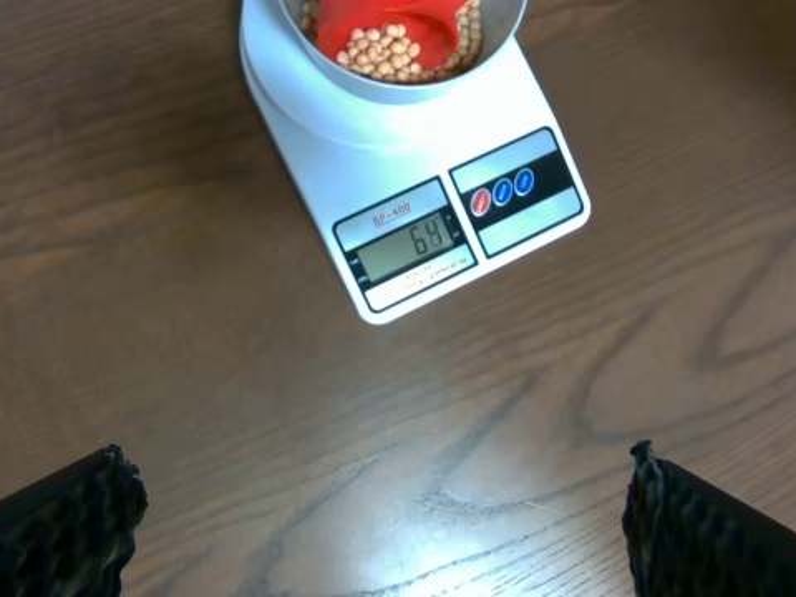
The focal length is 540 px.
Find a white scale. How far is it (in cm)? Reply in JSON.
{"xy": [438, 179], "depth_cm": 30.4}
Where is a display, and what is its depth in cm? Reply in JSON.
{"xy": [420, 239], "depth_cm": 30.3}
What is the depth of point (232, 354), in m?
0.305
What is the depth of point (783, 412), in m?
0.341
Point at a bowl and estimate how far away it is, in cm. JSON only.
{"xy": [372, 92], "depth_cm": 24.9}
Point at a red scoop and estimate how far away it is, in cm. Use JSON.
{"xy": [441, 42], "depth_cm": 27.5}
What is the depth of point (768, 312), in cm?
34.5
